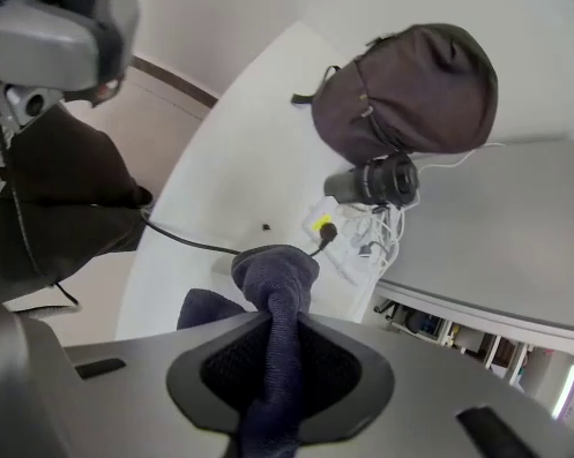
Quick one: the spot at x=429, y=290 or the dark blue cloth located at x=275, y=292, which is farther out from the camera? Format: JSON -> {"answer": "spot at x=429, y=290"}
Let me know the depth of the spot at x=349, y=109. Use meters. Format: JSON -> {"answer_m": 0.288}
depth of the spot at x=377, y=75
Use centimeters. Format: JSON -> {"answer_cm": 21.6}
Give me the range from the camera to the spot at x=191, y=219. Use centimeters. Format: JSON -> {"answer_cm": 26.9}
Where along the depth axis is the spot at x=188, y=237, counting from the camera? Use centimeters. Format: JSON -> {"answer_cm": 27.0}
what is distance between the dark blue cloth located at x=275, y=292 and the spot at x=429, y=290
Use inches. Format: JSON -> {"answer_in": 23.5}
